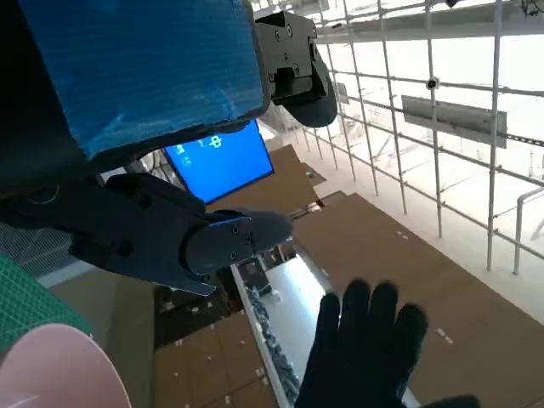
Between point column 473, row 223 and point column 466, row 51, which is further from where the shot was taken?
Point column 473, row 223
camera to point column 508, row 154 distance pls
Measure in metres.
2.63 metres
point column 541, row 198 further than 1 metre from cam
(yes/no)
Yes
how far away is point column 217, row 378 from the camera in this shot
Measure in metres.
2.54 metres
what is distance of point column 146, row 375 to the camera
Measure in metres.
2.74 metres
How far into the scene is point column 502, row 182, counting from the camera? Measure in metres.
2.78 metres
